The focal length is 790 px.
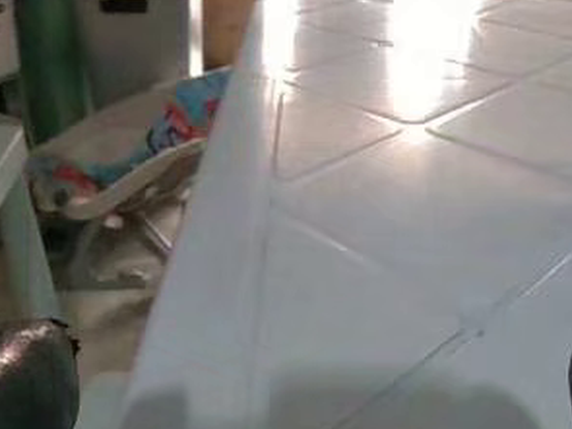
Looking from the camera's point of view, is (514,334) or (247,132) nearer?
(514,334)

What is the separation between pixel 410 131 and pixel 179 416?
22.4 centimetres

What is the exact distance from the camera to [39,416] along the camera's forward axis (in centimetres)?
8.7

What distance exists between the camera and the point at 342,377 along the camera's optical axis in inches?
8.05

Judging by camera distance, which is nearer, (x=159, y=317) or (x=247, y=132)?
(x=159, y=317)

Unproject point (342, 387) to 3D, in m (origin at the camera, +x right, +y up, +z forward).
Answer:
(0.015, -0.044, 0.200)

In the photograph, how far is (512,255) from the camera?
0.873ft

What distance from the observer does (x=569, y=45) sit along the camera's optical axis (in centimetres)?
52.6

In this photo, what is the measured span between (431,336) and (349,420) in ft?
0.145

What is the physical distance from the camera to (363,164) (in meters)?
0.339

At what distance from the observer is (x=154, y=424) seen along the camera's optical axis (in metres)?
0.187

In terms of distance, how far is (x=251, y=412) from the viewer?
191mm

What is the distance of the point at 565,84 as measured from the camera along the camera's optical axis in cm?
44.9

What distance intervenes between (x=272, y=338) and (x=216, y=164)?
13.1cm

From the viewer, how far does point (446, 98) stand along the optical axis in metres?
0.424

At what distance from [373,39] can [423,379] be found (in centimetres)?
36.7

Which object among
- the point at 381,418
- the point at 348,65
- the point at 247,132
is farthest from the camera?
the point at 348,65

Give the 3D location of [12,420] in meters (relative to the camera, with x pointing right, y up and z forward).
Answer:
(-0.028, -0.021, 0.079)

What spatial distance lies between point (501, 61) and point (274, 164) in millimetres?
214

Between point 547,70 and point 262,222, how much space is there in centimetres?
26.0

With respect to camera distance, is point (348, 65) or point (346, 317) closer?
point (346, 317)

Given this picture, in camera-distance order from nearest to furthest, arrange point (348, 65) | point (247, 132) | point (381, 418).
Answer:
point (381, 418) < point (247, 132) < point (348, 65)

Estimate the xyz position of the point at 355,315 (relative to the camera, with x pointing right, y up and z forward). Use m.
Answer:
(0.021, -0.030, 0.231)
